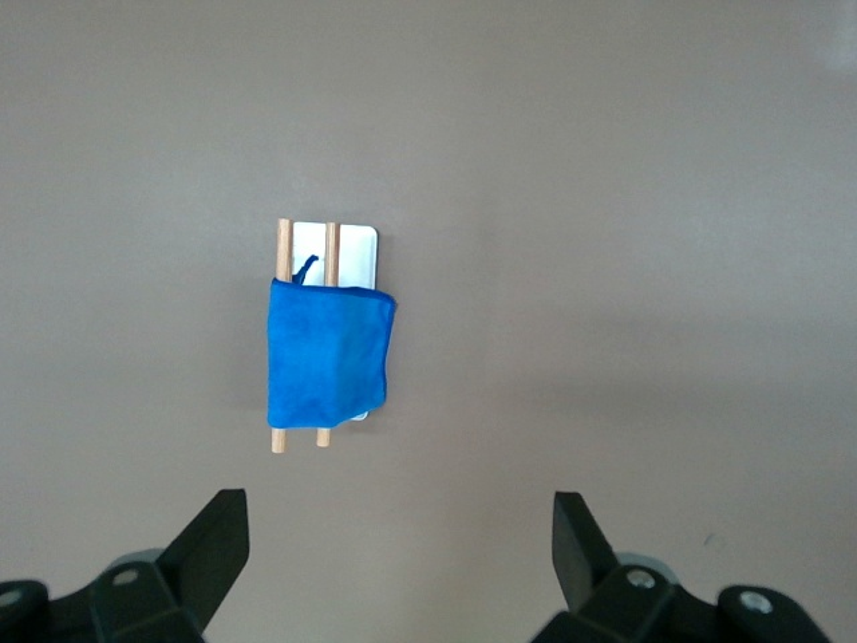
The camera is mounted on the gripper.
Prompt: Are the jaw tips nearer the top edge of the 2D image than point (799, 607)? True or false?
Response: true

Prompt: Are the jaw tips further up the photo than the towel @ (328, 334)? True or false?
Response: false

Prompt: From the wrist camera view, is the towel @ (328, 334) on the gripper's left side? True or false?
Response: true

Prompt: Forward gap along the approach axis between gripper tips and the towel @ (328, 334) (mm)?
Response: 379 millimeters

